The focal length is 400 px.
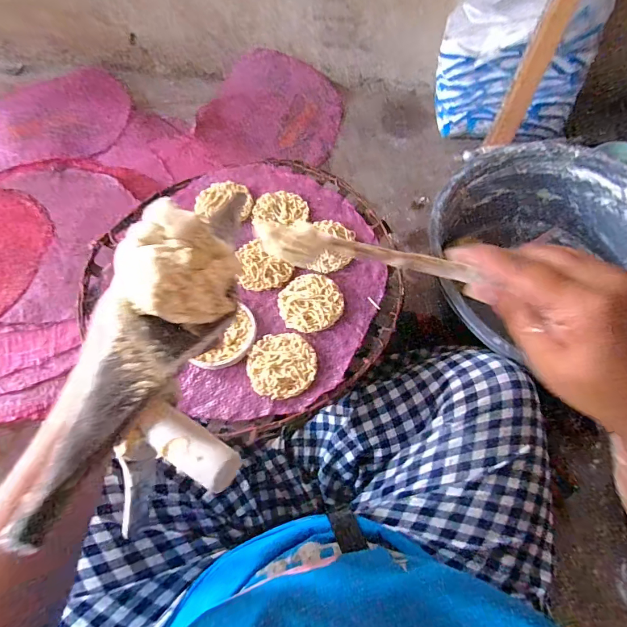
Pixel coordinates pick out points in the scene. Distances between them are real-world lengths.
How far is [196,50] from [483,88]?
67.3 cm

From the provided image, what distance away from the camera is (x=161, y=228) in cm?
23.3

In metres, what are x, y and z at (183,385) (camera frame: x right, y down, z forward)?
(-0.145, 0.080, 0.461)

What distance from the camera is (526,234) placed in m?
0.769

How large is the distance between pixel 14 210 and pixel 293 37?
682mm

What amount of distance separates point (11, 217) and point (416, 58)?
35.98 inches

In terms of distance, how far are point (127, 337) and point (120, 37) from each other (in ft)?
3.559

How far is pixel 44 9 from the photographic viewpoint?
936 millimetres

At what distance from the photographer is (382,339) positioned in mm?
469

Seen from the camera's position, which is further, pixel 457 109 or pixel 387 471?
pixel 457 109

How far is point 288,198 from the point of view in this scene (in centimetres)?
55.4

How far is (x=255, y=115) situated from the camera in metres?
0.906

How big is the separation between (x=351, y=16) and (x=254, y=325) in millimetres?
734

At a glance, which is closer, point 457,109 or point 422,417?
point 422,417

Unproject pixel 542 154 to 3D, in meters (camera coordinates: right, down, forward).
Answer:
(0.389, -0.271, 0.643)

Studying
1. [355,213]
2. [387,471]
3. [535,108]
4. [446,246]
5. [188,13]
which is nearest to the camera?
[387,471]

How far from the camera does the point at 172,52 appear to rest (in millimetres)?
962

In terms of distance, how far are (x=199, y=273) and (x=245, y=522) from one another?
35.5 centimetres

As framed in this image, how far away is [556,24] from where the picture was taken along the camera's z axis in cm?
58.2

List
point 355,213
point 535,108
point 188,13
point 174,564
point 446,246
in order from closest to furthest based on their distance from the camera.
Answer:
point 174,564, point 355,213, point 446,246, point 535,108, point 188,13

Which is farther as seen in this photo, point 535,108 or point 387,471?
point 535,108

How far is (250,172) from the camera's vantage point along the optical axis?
57.5 centimetres

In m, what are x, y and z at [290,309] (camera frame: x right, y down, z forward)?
(-0.027, -0.006, 0.484)
